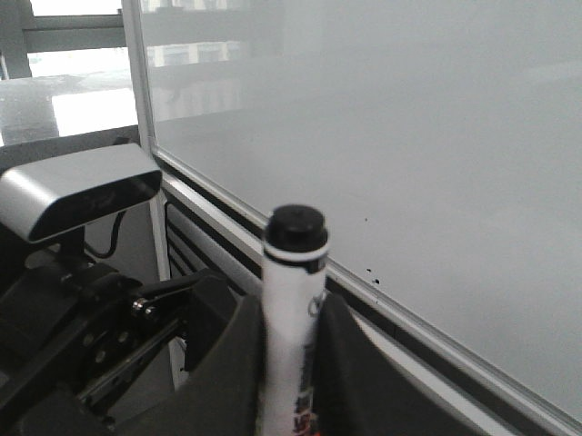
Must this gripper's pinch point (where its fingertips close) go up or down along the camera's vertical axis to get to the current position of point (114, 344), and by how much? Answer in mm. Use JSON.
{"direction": "down", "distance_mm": 29}

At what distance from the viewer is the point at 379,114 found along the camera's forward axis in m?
0.328

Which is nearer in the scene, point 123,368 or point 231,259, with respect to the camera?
point 123,368

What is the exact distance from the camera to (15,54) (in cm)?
120.4

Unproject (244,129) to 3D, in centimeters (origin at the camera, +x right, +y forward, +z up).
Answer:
(-5.5, 48.8, 8.7)

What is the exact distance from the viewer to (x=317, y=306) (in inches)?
3.95

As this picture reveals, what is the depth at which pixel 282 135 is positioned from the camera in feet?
1.421

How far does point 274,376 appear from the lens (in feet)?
0.348

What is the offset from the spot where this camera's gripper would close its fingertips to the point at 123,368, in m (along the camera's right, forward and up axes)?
(-0.077, 0.084, -0.040)

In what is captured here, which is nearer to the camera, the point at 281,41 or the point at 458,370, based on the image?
the point at 458,370

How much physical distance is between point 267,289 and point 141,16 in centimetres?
63.6

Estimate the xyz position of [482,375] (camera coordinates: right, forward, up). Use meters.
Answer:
(0.131, 0.313, -0.117)

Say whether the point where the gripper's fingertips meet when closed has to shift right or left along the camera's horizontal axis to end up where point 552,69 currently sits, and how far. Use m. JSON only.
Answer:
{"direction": "right", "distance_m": 0.131}

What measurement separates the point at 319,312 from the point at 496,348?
0.251m

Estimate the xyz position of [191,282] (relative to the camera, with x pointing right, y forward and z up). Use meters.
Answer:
(-0.052, 0.227, -0.038)

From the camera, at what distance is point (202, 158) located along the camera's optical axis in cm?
59.4

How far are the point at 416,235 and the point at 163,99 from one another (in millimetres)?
455

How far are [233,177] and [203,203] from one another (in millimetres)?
103

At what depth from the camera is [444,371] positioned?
0.360m

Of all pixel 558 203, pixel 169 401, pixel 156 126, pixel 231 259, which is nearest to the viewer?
pixel 169 401

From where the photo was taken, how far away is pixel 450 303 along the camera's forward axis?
0.323m

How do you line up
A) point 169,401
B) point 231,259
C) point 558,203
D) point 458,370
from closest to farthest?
point 169,401, point 558,203, point 458,370, point 231,259

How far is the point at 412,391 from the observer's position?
71mm

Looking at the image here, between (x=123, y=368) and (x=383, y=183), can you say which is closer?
(x=123, y=368)

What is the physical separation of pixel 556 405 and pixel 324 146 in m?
0.248

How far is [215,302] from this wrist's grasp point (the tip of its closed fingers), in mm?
111
